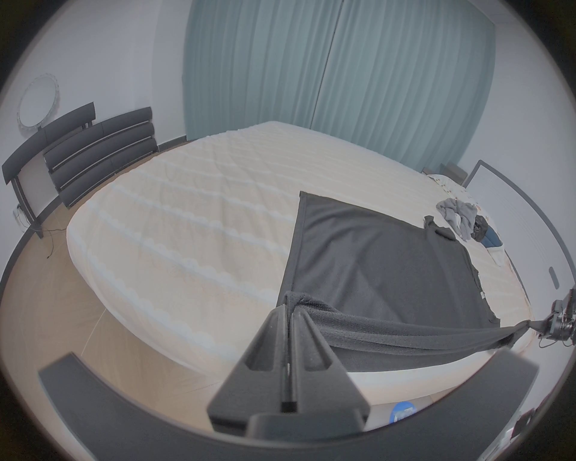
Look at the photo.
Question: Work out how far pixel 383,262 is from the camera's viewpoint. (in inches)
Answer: Roughly 9.6 inches.

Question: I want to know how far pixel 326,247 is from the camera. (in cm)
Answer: It's about 25.5 centimetres away.

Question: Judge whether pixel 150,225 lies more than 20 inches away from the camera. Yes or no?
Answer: no

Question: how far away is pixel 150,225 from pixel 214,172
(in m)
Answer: About 0.213 metres, straight-line.

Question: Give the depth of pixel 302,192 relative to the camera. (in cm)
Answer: 36.2 centimetres, roughly.

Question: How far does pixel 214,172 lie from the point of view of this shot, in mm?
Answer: It's about 365 millimetres away.

